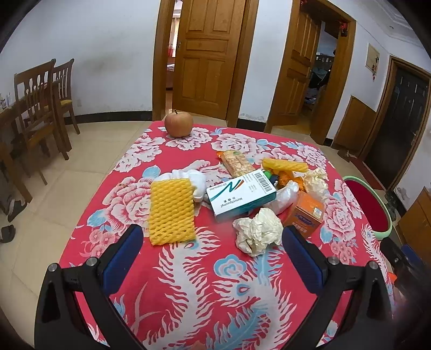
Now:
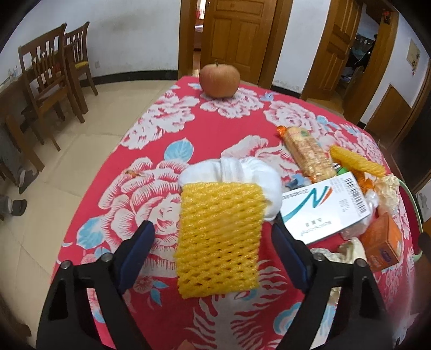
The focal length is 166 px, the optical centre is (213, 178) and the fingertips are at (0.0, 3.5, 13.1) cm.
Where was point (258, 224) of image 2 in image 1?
[189, 198]
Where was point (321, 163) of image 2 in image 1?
[246, 170]
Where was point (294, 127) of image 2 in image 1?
[229, 150]
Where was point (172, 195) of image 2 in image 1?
[147, 195]
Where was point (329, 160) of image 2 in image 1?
[253, 168]
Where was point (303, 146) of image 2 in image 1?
[232, 161]
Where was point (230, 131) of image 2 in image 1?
[184, 158]
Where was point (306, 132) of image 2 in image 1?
[240, 152]
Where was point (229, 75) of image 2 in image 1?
[184, 120]
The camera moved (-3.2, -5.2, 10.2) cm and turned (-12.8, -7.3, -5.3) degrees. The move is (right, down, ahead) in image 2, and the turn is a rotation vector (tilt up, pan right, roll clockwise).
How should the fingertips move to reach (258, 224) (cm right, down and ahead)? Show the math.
In image 1: (189, 198)
Lens distortion: small
Without the rotation = (189, 198) rotated by (12.8, 7.3, 5.3) degrees = (210, 159)
Shift in y = 159 − 224 = -65 px
Pixels from centre = 159 − 178 = -19 px
Depth = (focal length × move down − pixels from centre × move ahead) / shift = (166 × (-5.2) − (-19) × 10.2) / (-65) = (-863.2 − (-193.8)) / (-65) = -669.4 / (-65) = 10.3 cm
Right of the camera ≈ 2.9 cm
Down from the camera ≈ 3.0 cm
Offset = (right, down, depth) − fingertips = (2.9, 3.0, 10.3) − (0.0, 3.5, 13.1) = (2.9, -0.5, -2.8) cm
Is that point where the fingertips would close? maybe
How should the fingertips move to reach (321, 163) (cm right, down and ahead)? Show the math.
In image 1: (246, 170)
Lens distortion: too large to triangulate
Depth ≈ 16.8 cm
Right of the camera ≈ 13.0 cm
Down from the camera ≈ -1.8 cm
Offset = (right, down, depth) − fingertips = (13.0, -1.8, 16.8) − (0.0, 3.5, 13.1) = (13.0, -5.3, 3.7) cm
Is that point where the fingertips would close? no
